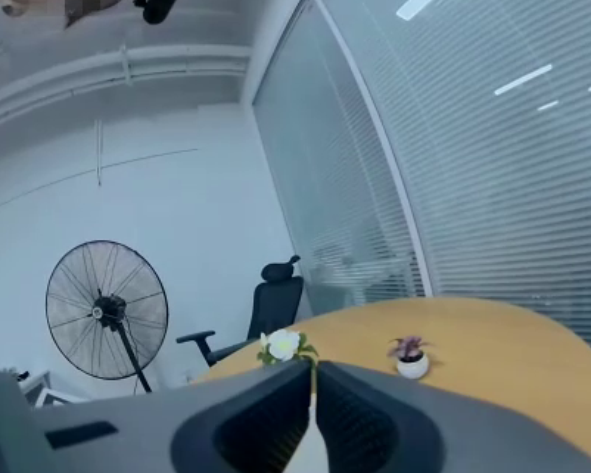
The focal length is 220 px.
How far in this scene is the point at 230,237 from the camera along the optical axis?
1722mm

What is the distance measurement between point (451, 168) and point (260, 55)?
1677mm

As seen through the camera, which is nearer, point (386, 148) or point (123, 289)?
point (386, 148)

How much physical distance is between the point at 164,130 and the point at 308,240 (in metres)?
1.576

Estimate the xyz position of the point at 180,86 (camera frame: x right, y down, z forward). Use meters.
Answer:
(-1.132, -1.458, 1.859)

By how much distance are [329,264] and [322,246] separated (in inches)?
4.65

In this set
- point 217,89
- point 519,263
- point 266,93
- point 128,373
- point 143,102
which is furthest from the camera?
point 217,89

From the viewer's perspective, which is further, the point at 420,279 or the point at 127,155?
the point at 127,155

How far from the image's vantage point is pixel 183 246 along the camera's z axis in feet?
5.274

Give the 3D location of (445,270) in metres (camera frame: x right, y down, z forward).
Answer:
(0.515, 0.112, 0.659)

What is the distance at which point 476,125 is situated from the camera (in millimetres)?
473

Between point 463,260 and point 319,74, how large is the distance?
42.32 inches

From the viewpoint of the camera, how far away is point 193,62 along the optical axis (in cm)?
154.0

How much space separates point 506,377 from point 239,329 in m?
1.655

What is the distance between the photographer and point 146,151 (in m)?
1.652

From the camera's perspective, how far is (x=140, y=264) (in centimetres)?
120.7

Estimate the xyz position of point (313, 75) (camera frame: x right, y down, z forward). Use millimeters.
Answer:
(77, -851, 1046)

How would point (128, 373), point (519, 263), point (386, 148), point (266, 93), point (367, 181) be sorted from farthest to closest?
point (266, 93) → point (128, 373) → point (367, 181) → point (386, 148) → point (519, 263)

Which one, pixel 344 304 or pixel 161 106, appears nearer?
pixel 344 304

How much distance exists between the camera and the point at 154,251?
153.9 centimetres

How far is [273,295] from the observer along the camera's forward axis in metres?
1.410

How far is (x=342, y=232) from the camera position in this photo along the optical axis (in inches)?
44.95

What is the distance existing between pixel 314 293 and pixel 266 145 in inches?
48.81
